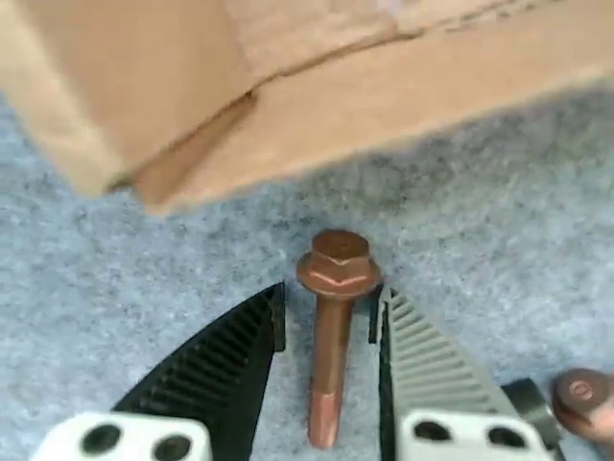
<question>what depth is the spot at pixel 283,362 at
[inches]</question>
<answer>4.9 in</answer>
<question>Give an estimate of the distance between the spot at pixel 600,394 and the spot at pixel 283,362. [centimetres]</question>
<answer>8.4 cm</answer>
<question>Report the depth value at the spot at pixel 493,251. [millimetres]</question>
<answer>106 mm</answer>
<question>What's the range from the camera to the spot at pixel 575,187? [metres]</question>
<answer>0.099 m</answer>
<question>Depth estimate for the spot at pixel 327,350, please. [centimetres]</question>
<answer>11.1 cm</answer>
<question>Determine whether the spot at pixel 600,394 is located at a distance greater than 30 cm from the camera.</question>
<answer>no</answer>
